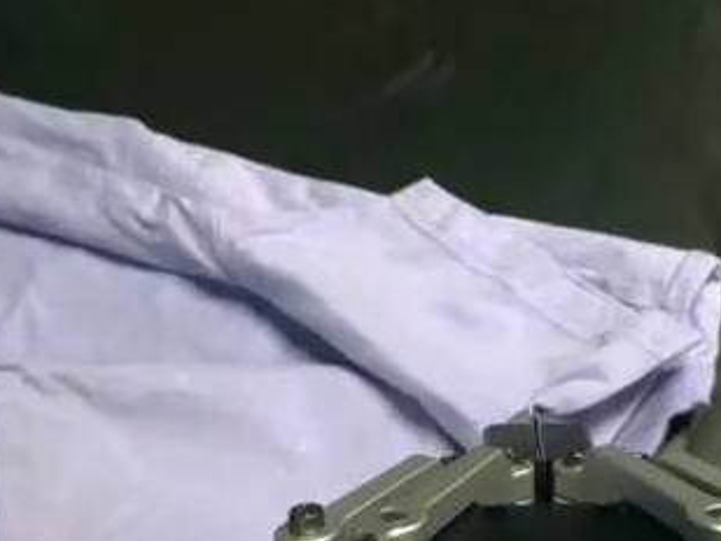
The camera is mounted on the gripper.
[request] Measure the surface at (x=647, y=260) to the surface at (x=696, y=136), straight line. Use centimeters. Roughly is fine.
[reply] 10
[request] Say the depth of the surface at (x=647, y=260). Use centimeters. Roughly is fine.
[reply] 28
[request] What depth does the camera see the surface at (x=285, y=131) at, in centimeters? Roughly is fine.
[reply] 41
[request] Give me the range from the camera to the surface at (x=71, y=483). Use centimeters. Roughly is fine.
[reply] 29
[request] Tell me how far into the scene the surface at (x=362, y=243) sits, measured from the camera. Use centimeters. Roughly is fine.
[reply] 30
